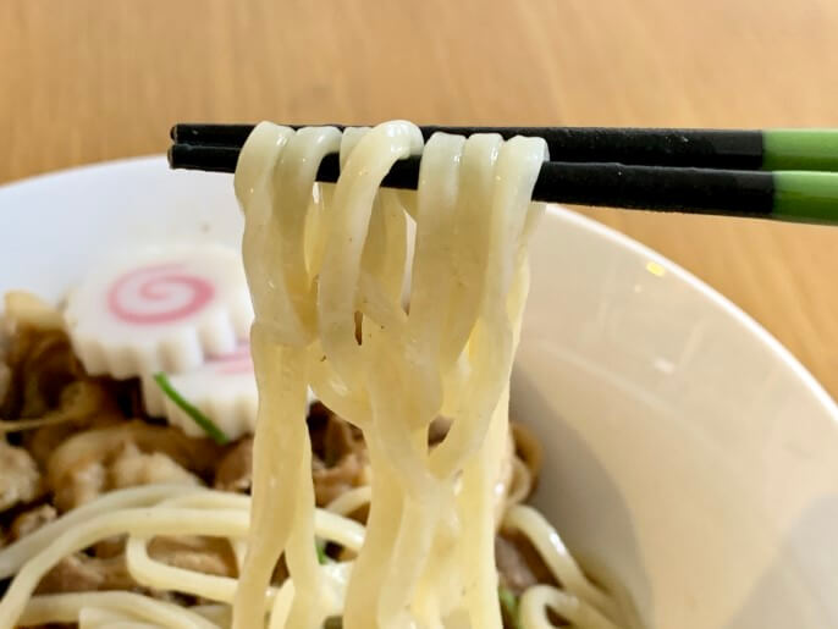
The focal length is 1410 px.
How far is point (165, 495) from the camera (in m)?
0.283
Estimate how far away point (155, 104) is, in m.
0.388
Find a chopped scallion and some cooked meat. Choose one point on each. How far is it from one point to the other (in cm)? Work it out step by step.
Chopped scallion: pixel (191, 409), depth ≈ 29.2 cm
Cooked meat: pixel (126, 459), depth ≈ 28.8 cm
Offset across the image ≈ 1.6 cm
Depth offset = 29.2 - 28.8 = 0.4 cm
Straight-line distance = √(offset across the image² + depth offset²) = √(1.6² + 0.4²) = 1.6 cm
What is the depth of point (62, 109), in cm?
38.2
